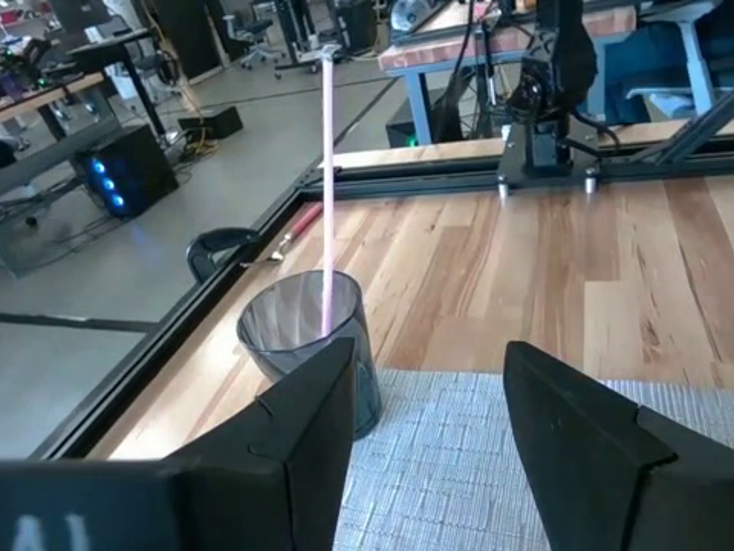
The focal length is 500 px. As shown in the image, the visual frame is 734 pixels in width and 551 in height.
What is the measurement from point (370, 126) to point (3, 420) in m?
3.061

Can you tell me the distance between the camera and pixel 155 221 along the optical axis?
12.074 ft

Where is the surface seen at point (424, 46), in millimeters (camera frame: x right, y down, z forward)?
(215, -849, 1832)

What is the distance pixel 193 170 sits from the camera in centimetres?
446.3

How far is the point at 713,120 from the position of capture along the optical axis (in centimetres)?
57.8

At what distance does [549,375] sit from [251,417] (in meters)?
0.050

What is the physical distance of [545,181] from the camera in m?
0.679

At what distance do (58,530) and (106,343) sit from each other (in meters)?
2.732

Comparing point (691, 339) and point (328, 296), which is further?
point (691, 339)

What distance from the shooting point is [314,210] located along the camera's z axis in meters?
0.807

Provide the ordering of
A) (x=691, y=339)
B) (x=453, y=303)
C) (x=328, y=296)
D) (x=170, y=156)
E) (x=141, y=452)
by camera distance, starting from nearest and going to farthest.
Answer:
(x=328, y=296) → (x=691, y=339) → (x=141, y=452) → (x=453, y=303) → (x=170, y=156)

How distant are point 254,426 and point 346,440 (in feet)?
0.097

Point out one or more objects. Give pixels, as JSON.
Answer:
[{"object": "pink handle", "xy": [326, 182]}]

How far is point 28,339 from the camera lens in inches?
105.98

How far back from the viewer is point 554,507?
0.265 ft

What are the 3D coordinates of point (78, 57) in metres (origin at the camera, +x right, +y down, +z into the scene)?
(-2.175, -1.647, 3.852)

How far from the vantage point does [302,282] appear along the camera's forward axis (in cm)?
40.2

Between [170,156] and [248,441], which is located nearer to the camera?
[248,441]
